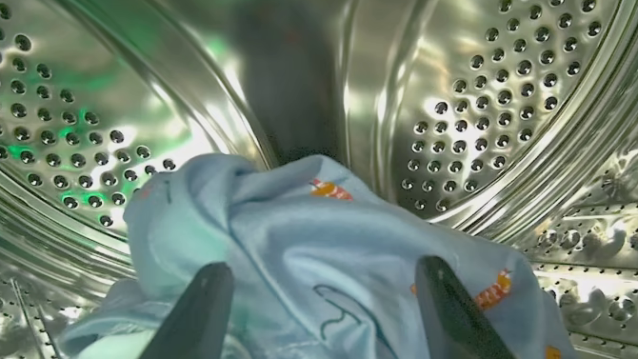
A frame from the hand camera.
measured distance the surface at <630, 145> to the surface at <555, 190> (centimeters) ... 5
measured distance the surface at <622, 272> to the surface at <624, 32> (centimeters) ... 14
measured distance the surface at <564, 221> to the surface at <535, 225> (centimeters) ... 2
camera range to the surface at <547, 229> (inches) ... 12
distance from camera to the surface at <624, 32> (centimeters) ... 27
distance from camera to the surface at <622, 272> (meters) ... 0.25
